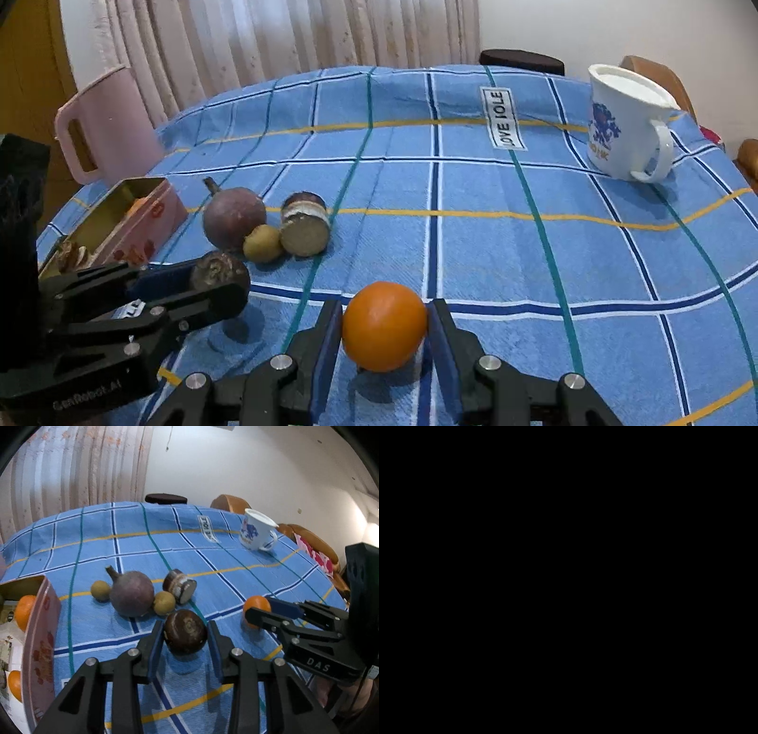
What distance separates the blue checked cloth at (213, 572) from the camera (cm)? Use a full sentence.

From the viewpoint of this photo, the blue checked cloth at (213, 572) is 24.1 centimetres away.

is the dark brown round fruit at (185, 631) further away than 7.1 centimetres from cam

yes

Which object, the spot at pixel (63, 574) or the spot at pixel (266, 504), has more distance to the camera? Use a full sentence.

Between the spot at pixel (266, 504) and the spot at pixel (63, 574), the one that lies farther from the camera is the spot at pixel (266, 504).

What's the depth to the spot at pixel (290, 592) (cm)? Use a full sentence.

The range from the camera to the spot at pixel (290, 592) is 24.6 centimetres.

